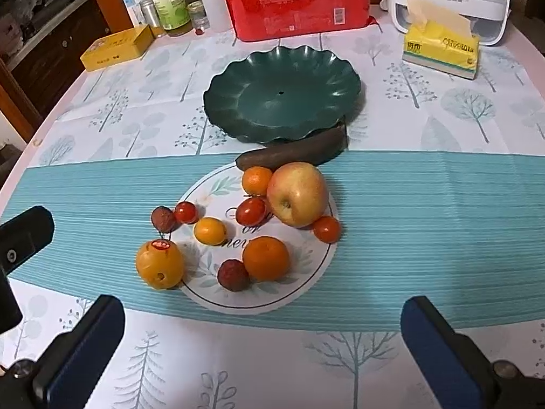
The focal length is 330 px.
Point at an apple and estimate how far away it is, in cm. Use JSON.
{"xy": [297, 193], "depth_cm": 31.5}
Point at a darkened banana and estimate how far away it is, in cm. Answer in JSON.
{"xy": [299, 150], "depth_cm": 39.1}
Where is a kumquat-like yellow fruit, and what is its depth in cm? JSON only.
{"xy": [211, 231], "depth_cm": 35.3}
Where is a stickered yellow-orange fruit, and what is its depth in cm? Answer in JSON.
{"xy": [159, 263], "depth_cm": 31.8}
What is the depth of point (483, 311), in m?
0.263
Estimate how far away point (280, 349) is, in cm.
29.0
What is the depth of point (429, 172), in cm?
37.0
